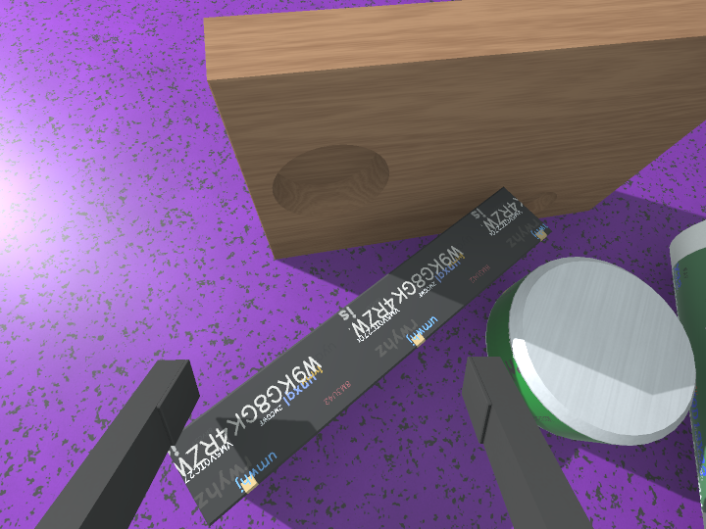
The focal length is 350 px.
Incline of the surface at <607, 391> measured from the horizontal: 0 degrees
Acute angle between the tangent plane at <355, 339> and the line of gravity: 90 degrees
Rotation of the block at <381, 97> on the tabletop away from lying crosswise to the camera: 11 degrees
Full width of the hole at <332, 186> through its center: 5cm
